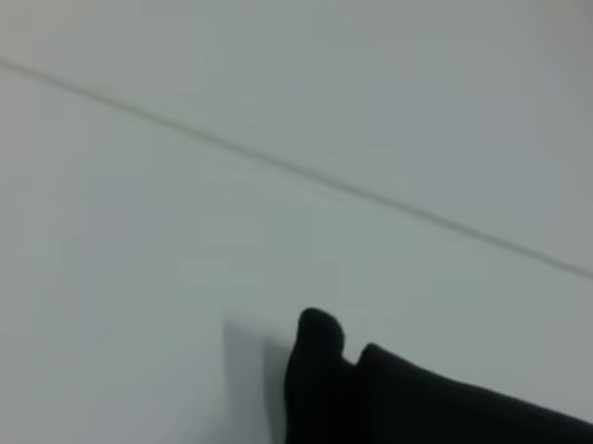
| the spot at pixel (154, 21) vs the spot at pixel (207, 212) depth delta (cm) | 8.2 |
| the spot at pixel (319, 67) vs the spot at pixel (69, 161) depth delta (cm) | 13.1 |
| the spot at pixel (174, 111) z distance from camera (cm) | 41.8 |
